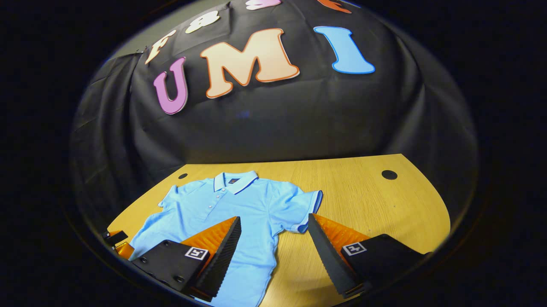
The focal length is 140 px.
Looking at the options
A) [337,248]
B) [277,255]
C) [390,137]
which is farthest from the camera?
[390,137]

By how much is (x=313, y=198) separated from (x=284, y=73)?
43.9 cm

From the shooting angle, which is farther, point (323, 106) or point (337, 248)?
point (323, 106)

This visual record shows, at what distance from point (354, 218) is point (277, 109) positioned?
1.400 ft

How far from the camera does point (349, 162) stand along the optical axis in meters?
0.43

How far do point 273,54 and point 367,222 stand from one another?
0.60 metres

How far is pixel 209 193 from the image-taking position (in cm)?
41.2

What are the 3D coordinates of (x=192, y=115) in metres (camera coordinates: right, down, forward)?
(-0.358, -0.210, 0.507)

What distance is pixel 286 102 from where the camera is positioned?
424mm

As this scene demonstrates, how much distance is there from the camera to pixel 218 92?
0.44 metres

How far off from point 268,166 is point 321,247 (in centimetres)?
45.7

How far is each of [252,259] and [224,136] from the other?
0.51m

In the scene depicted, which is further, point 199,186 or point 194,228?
point 199,186

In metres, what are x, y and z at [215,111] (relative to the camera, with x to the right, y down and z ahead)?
(-0.235, -0.208, 0.488)

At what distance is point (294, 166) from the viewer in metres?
0.49

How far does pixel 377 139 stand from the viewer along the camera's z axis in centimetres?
40.8

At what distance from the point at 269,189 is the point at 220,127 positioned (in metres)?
0.35

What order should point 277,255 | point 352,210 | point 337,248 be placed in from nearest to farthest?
point 337,248 → point 277,255 → point 352,210

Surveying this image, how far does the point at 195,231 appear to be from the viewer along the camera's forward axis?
24.8 cm

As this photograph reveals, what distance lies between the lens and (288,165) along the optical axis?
1.682 feet

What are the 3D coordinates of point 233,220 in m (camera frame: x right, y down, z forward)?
(-0.042, 0.075, 0.126)

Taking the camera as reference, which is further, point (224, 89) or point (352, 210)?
point (224, 89)

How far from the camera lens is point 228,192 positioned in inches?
15.88
